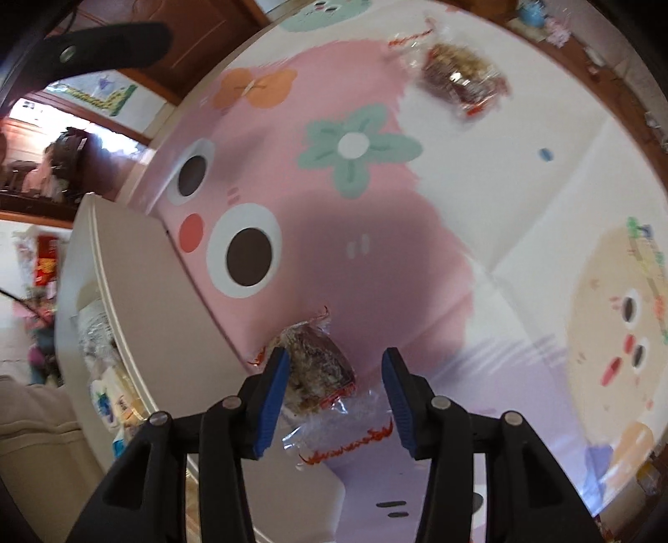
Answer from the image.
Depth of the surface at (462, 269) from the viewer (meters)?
Roughly 0.128 m.
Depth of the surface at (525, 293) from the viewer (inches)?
Roughly 4.6 in.
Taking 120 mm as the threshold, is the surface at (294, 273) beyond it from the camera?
Yes.
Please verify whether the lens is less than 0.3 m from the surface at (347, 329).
Yes.
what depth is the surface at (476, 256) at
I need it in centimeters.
Roughly 12.6 cm.
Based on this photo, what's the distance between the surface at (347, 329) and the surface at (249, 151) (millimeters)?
Roughly 153 mm.
